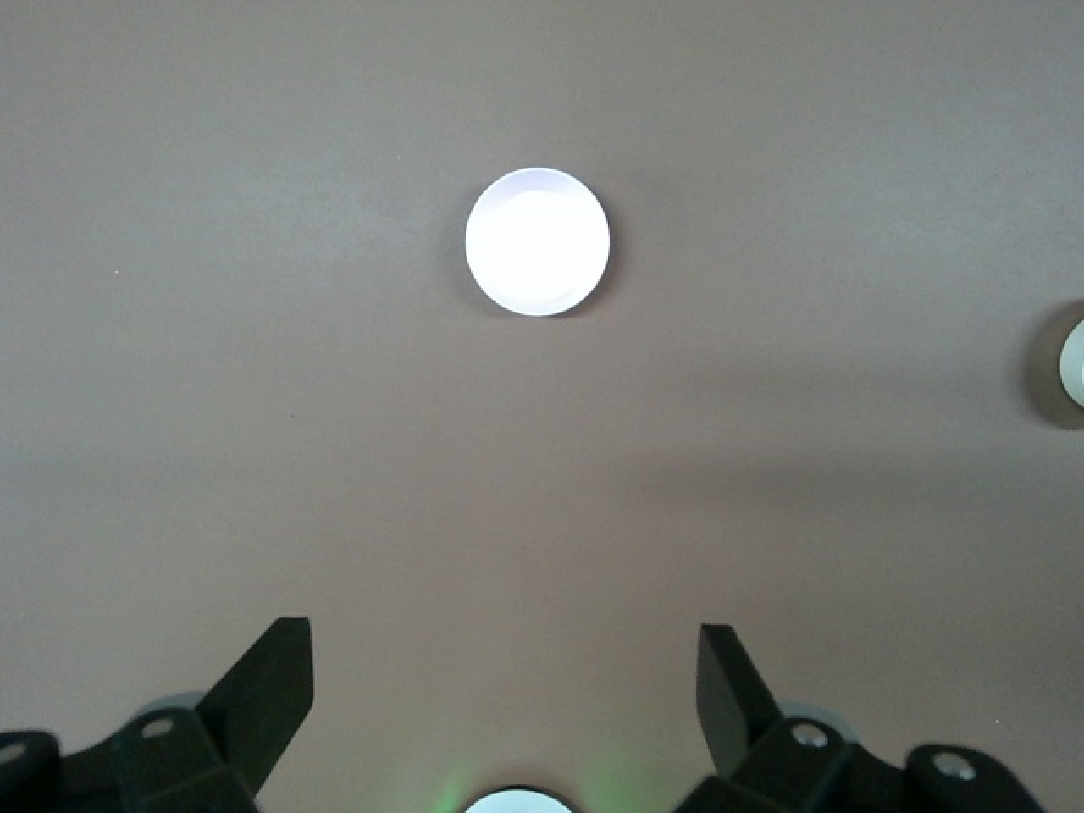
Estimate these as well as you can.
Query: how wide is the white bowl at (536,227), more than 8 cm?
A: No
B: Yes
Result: B: Yes
